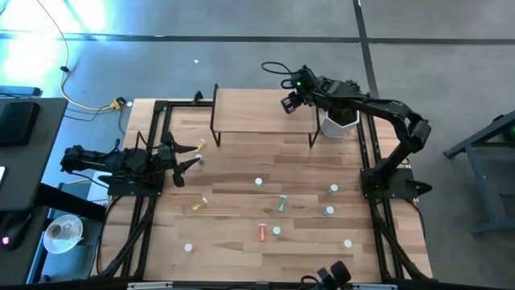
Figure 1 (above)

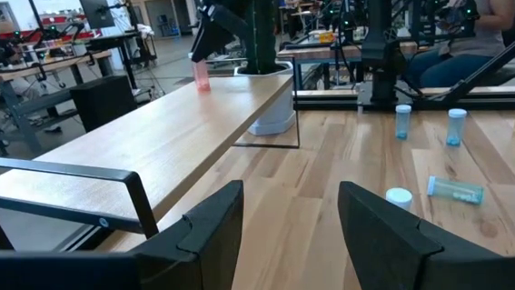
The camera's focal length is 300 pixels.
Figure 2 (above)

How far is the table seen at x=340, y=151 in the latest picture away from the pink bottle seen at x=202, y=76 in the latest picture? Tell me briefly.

Best guess: 0.284 m.

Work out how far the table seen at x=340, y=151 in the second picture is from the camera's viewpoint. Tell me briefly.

The depth is 0.546 m.

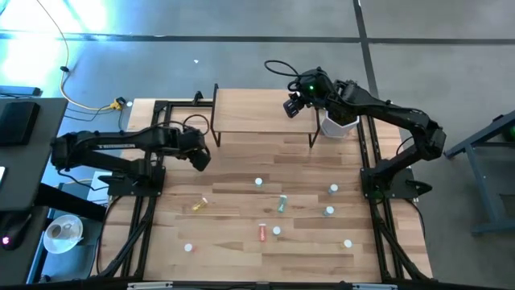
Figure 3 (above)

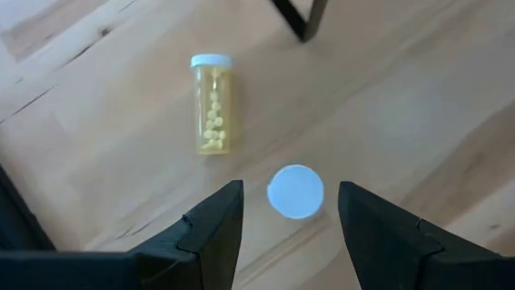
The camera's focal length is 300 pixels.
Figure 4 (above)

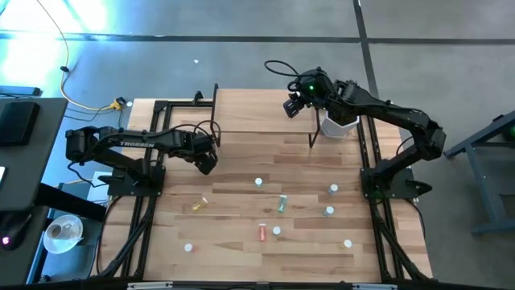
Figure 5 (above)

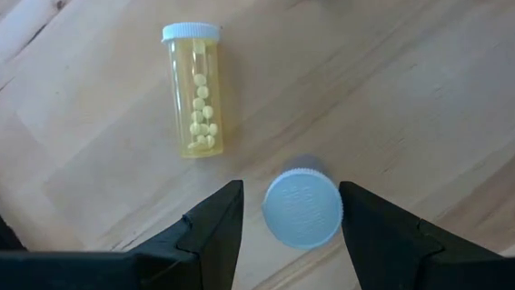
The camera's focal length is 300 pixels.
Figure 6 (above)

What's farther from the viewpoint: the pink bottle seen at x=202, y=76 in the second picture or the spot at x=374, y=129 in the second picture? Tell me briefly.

The spot at x=374, y=129 in the second picture is more distant.

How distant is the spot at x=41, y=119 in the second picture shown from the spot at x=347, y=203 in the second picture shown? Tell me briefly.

3.936 m or so.

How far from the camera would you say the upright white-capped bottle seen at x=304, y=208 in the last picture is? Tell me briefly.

Around 0.098 m.

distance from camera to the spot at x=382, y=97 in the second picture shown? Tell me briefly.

Its depth is about 0.698 m.

